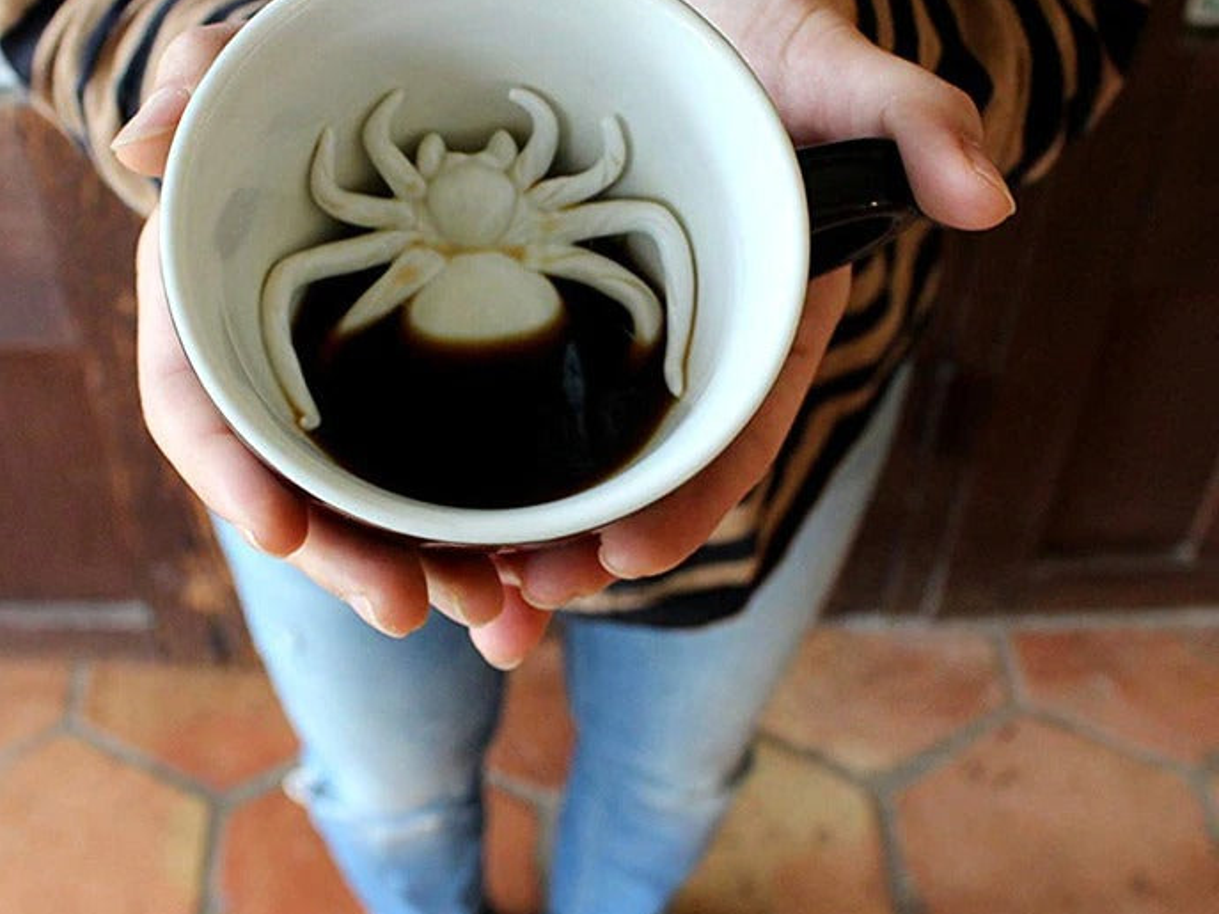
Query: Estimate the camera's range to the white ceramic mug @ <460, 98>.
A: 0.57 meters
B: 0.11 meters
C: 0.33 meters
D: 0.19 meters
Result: C
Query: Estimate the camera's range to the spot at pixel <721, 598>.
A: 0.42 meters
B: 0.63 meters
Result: A
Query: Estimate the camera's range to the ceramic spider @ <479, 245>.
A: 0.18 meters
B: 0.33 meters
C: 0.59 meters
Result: B
